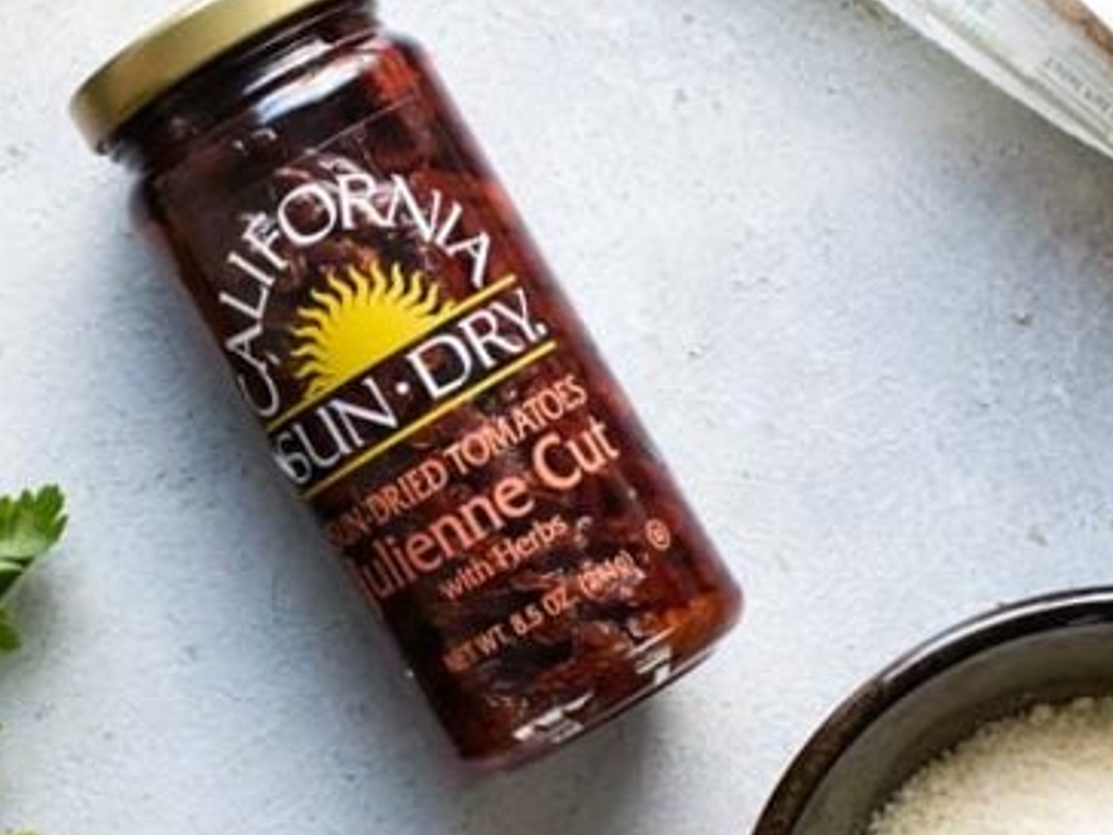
<question>Tell me the distance from the viewpoint to the gold jar lid.
1. 26.6 inches
2. 47.6 inches
3. 14.8 inches</question>
<answer>1</answer>
<question>Estimate the sun-dried tomato jar seen at (x=411, y=356)'s real width, not how big it looks in the image.
1. 2.0 inches
2. 4.3 inches</question>
<answer>1</answer>
<question>The length of the sun-dried tomato jar seen at (x=411, y=356) is what?
1. 22.7 inches
2. 5.1 inches
3. 10.8 inches
4. 2.4 inches</question>
<answer>2</answer>
<question>Between the sun-dried tomato jar seen at (x=411, y=356) and the gold jar lid seen at (x=215, y=32), how far is it?
1. 1.4 inches
2. 0.8 inches
3. 2.4 inches
4. 0.5 inches</question>
<answer>3</answer>
<question>Please tell me the depth of the sun-dried tomato jar seen at (x=411, y=356) as seen from the camera.
1. 26.8 inches
2. 11.0 inches
3. 7.0 inches
4. 17.1 inches</question>
<answer>1</answer>
